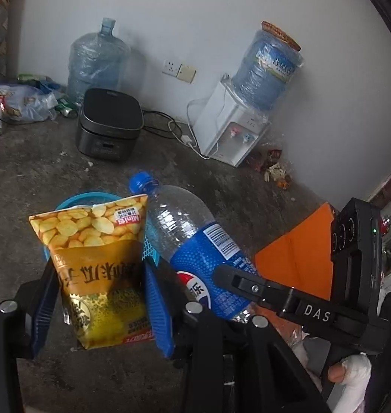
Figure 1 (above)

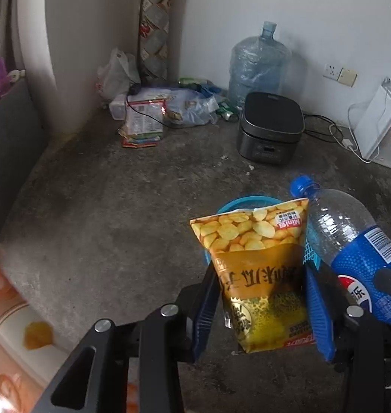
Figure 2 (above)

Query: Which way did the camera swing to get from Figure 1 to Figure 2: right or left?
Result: left
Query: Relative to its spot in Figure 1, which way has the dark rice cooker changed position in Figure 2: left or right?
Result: right
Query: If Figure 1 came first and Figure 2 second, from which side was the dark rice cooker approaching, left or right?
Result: left
